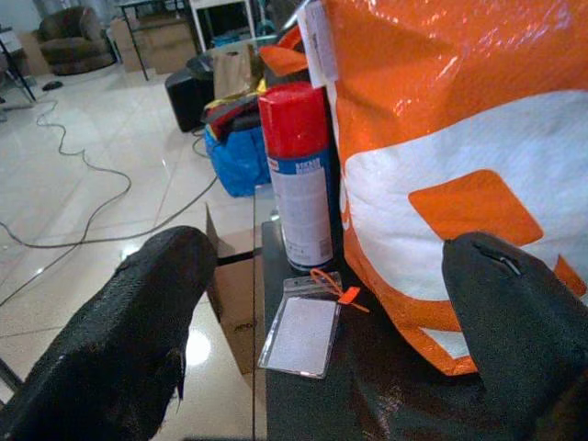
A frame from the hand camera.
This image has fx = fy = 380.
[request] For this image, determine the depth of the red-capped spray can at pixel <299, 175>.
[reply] 34.5 cm
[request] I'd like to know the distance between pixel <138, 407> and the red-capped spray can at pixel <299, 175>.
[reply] 29.2 cm
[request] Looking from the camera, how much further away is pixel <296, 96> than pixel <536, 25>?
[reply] 13.9 cm
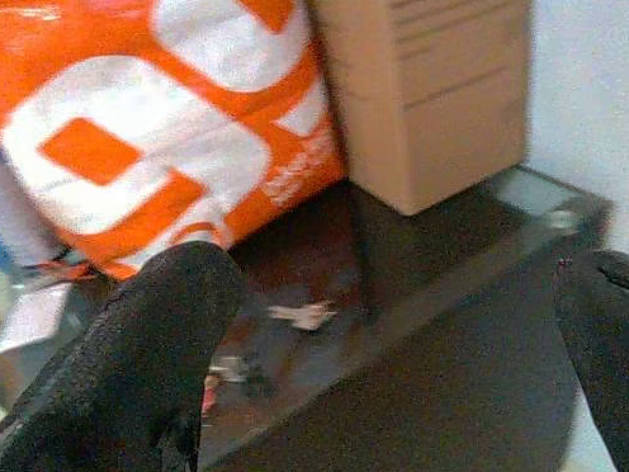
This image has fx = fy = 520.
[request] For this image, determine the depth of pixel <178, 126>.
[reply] 46.4 cm
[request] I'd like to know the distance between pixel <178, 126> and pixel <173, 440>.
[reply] 42.2 cm
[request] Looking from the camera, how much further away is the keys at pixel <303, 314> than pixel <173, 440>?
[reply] 38.5 cm
